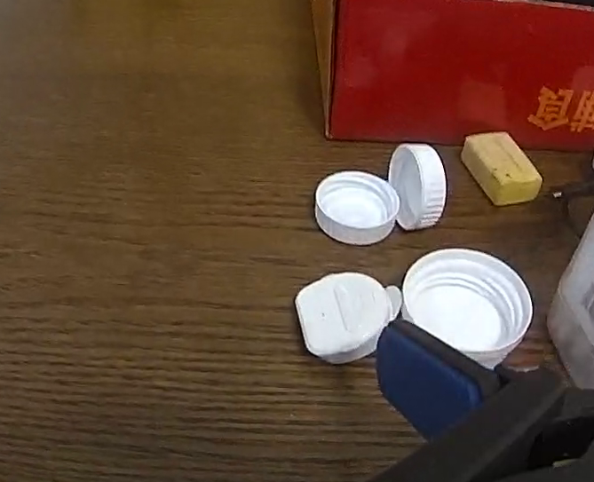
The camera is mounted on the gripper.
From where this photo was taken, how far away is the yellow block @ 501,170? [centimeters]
~25.2cm.
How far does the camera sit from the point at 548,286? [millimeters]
~224mm.
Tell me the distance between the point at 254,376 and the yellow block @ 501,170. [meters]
~0.128m.
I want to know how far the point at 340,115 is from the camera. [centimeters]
~26.7cm.
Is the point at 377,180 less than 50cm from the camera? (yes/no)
Yes.
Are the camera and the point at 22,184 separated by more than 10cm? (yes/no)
Yes.
